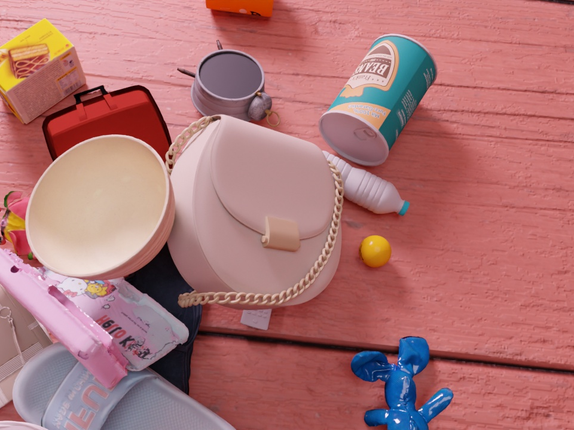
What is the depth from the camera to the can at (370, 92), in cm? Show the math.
Edge pixels: (414, 39), (342, 156)
Real size across the view ≈ 18.2 cm
Size in pixels = √((414 - 342)² + (156 - 39)²) = 137 px
Focal length ≈ 550 px
Depth = focal length · real size / size in pixels = 550 · 18.2 / 137 = 73.1 cm
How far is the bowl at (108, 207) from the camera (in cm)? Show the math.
Edge pixels: (26, 207), (175, 207)
Real size across the view ≈ 15.0 cm
Size in pixels = 175 - 26 = 149 px
Depth = focal length · real size / size in pixels = 550 · 15.0 / 149 = 55.4 cm
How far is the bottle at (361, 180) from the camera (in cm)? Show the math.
Edge pixels: (323, 151), (405, 213)
Real size across the view ≈ 13.4 cm
Size in pixels = √((405 - 323)² + (213 - 151)²) = 103 px
Depth = focal length · real size / size in pixels = 550 · 13.4 / 103 = 71.6 cm
